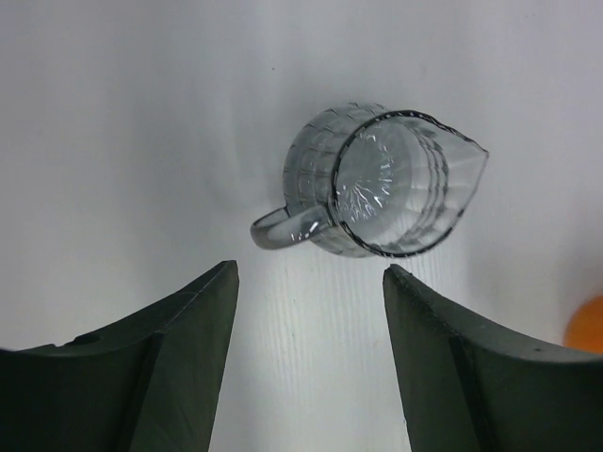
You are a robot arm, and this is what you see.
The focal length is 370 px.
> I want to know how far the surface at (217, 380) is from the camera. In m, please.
0.120 m
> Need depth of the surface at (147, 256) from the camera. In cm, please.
26.7 cm
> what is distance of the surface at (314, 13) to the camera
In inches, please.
10.2 in
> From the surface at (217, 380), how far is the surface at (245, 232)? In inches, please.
6.4 in
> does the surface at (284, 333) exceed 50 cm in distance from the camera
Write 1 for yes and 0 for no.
0
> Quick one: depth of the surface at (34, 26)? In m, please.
0.234 m
